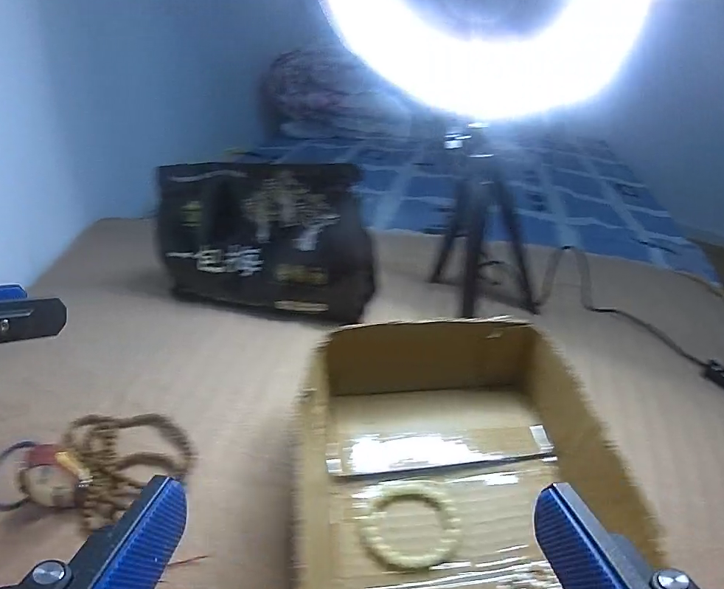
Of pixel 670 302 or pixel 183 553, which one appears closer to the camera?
pixel 183 553

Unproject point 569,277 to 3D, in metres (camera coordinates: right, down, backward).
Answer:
(0.252, -0.026, -0.514)

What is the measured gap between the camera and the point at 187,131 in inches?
34.85

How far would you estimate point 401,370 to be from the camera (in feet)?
1.113

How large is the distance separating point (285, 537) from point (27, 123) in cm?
65.6

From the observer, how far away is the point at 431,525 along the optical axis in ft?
0.811

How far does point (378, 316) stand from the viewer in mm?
450

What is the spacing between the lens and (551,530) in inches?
3.61

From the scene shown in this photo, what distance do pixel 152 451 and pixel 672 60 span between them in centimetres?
179.7

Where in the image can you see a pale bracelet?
(411, 528)

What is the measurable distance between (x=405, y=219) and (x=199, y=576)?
1.855 ft

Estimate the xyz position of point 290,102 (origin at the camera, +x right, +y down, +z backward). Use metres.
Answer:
(-0.186, -0.511, -1.119)

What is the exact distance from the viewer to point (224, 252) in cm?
45.1

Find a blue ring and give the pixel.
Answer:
(10,477)

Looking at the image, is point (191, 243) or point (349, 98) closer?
point (191, 243)

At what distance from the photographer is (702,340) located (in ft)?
1.324

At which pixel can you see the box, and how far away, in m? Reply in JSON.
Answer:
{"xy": [568, 417], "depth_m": 0.274}

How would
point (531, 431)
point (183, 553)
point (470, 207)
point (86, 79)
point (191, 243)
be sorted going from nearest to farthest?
point (183, 553)
point (531, 431)
point (470, 207)
point (191, 243)
point (86, 79)

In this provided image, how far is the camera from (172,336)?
42.8 centimetres

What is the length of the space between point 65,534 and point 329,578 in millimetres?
196
